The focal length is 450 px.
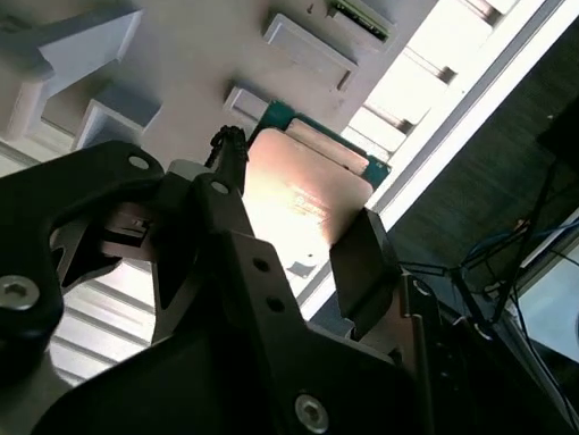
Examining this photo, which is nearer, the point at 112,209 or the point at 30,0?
the point at 112,209

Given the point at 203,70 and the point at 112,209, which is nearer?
the point at 112,209

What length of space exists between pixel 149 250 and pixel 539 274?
1346 millimetres

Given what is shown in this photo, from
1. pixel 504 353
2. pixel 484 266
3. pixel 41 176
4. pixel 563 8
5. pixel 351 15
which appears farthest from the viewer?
pixel 484 266

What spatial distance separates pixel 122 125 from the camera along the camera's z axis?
0.946 ft

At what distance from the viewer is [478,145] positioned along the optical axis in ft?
3.92

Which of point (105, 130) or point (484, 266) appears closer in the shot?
point (105, 130)

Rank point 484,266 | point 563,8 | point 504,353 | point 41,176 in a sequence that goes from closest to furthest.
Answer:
point 41,176, point 504,353, point 563,8, point 484,266

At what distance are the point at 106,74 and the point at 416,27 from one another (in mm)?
189

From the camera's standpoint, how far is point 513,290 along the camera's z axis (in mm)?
1262

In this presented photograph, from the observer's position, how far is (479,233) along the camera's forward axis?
4.392ft

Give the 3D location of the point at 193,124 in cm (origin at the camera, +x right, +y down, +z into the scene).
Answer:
(-6.3, -6.1, 29.1)

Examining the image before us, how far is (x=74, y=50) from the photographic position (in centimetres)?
18.8

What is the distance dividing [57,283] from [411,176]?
0.923ft

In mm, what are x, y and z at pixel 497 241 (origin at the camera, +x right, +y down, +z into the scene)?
(571, 66, 1259)

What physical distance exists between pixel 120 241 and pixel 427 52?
9.35 inches

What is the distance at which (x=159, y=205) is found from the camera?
104 millimetres

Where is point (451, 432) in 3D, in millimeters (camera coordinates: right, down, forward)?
(27, 36, 75)

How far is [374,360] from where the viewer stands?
90mm

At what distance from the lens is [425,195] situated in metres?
1.27

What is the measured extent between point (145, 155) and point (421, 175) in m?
0.25

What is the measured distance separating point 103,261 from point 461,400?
82 mm

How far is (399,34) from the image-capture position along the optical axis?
0.869 ft
